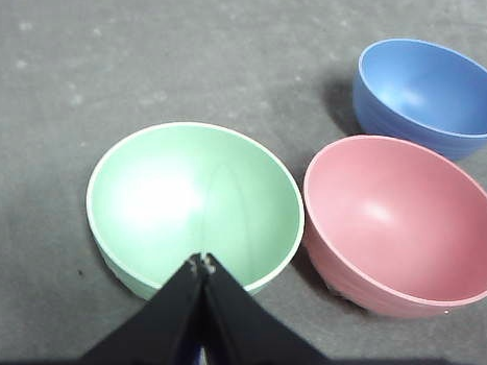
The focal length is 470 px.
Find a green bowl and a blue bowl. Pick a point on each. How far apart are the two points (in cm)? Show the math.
Green bowl: at (180, 189), depth: about 40.1 cm
Blue bowl: at (421, 94), depth: about 52.7 cm
Difference across the image: about 28.0 cm
Depth difference = 52.7 - 40.1 = 12.6 cm
Distance = sqrt(difference across the image^2 + depth difference^2) = sqrt(28.0^2 + 12.6^2) = 30.7 cm
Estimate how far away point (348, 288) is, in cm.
33.4
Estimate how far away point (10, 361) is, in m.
0.315
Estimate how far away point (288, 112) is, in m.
0.523
